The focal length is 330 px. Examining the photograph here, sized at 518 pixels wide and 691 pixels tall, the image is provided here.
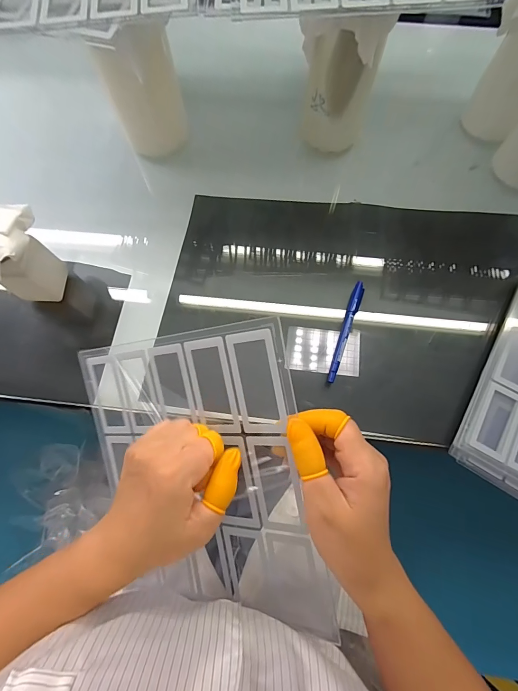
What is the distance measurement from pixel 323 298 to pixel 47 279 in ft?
1.649

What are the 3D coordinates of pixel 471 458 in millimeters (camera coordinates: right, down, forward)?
(236, 125, 369)

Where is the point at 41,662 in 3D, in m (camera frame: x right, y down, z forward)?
(-0.126, 0.183, 0.192)

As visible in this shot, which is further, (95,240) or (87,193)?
(87,193)

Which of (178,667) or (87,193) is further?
(87,193)

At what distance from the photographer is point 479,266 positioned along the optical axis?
27.42 inches

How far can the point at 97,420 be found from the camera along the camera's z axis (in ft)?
1.140

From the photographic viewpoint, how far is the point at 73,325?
50.3 cm

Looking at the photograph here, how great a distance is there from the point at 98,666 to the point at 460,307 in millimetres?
752

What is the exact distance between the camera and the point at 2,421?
137.2cm

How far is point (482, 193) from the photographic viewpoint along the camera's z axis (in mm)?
550

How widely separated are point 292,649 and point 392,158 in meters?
0.670

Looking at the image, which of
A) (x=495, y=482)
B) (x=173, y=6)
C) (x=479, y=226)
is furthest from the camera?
(x=479, y=226)

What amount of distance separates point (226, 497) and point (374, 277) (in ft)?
1.921

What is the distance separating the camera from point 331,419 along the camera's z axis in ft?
0.774

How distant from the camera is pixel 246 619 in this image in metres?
0.257

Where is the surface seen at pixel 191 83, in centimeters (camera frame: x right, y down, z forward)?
(-12.3, -47.6, 60.5)

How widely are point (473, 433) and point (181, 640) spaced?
1.119ft

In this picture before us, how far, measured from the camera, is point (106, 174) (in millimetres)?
815

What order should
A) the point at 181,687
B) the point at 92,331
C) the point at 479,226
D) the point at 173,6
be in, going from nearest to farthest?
1. the point at 181,687
2. the point at 173,6
3. the point at 92,331
4. the point at 479,226

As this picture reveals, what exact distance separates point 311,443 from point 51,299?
0.399 m

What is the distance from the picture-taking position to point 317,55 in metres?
0.418
